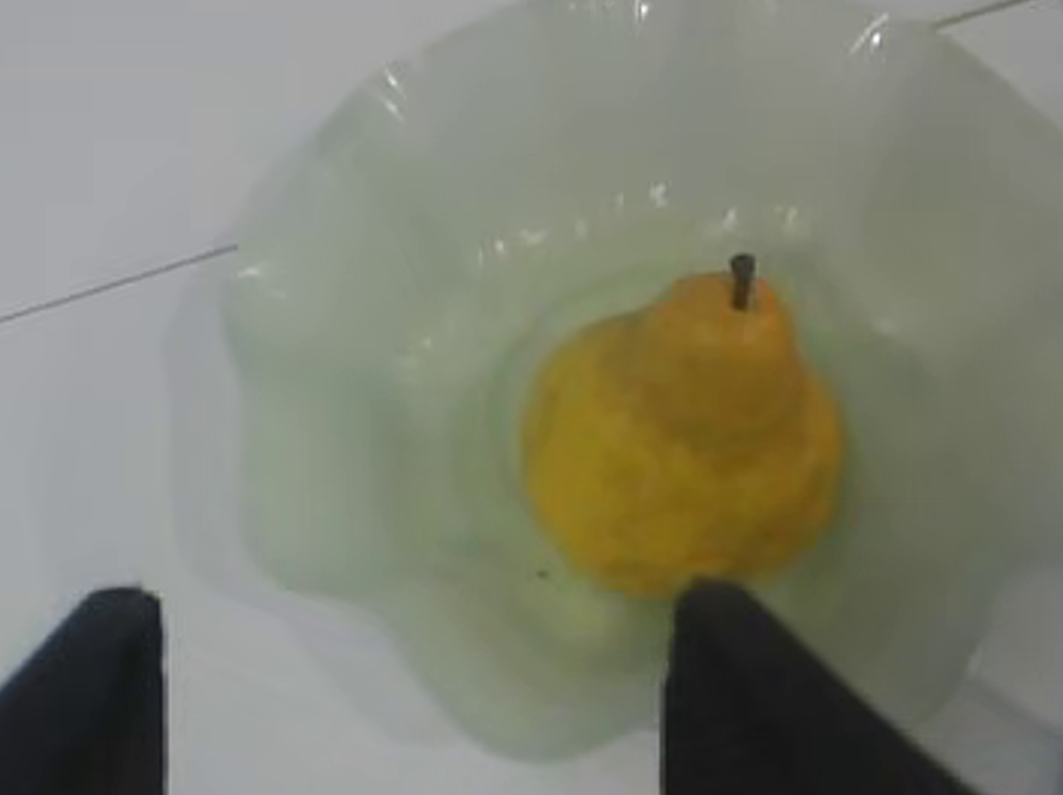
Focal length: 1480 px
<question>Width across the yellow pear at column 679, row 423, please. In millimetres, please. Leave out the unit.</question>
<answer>71</answer>
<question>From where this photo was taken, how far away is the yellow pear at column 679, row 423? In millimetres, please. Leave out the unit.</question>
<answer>320</answer>
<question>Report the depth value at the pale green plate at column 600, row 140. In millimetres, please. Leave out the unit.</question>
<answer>425</answer>
